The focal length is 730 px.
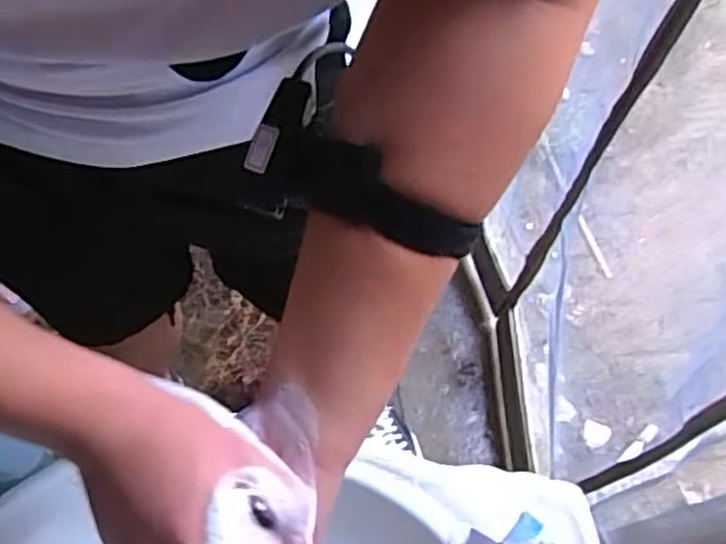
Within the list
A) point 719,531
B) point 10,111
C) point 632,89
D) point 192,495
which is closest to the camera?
point 192,495

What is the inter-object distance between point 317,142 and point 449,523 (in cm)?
33.8

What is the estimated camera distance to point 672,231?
78.95 inches

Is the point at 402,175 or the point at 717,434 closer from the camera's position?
the point at 402,175

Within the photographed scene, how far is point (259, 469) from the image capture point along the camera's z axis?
355mm

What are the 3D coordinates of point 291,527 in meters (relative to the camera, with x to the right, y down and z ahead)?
(-0.037, 0.134, 0.364)

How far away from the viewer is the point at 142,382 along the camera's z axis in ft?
1.186

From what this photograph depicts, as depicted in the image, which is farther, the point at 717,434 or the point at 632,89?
the point at 632,89

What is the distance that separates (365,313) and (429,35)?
13.2cm

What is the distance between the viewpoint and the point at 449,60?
1.130ft

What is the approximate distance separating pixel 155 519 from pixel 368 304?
147mm

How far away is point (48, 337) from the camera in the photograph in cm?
34.8

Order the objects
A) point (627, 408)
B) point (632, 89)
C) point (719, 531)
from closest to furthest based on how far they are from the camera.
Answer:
1. point (719, 531)
2. point (632, 89)
3. point (627, 408)

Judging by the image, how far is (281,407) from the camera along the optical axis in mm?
387

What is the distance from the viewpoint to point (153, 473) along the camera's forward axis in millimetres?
337

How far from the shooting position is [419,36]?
0.355 m

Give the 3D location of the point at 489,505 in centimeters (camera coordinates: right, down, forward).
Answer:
(10.0, 19.0, 57.9)

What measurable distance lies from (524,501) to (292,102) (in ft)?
1.237

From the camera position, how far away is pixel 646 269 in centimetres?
192.4

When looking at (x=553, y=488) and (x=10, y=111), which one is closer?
(x=10, y=111)

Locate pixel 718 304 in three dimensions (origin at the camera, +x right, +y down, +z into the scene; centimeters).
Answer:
(86.3, 9.0, 186.3)

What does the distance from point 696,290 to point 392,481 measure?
60.63 inches

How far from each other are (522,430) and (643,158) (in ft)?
3.373
